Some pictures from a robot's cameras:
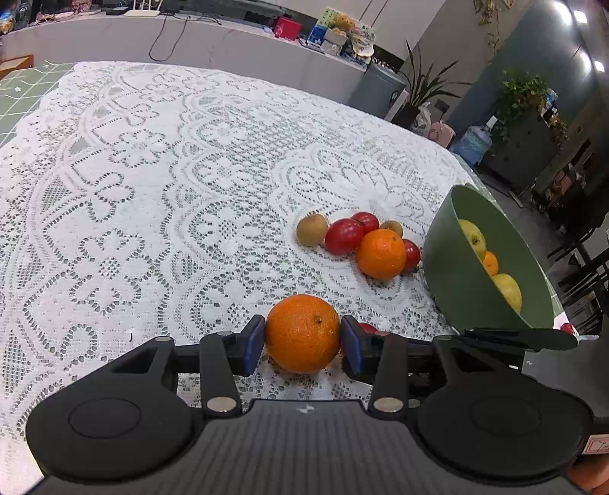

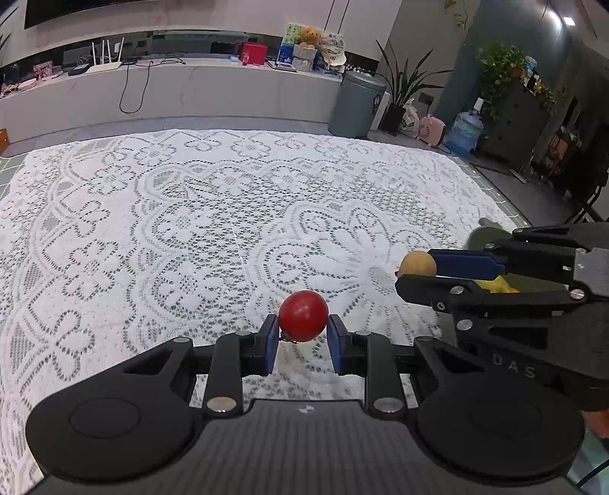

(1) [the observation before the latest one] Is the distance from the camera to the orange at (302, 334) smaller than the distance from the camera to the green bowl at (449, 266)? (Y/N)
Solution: Y.
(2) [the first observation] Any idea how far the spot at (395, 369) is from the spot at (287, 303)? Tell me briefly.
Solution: Around 85 mm.
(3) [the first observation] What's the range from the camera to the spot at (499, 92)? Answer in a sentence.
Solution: It's about 1916 mm away.
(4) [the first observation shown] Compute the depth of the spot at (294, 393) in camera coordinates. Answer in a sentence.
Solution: It's roughly 165 mm from the lens.
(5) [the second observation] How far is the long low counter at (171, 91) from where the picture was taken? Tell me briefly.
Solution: About 1196 mm.
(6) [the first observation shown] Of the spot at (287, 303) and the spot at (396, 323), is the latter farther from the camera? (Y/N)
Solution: Y.
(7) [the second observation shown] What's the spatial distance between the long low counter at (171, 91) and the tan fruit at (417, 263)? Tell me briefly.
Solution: 1550 mm or so.
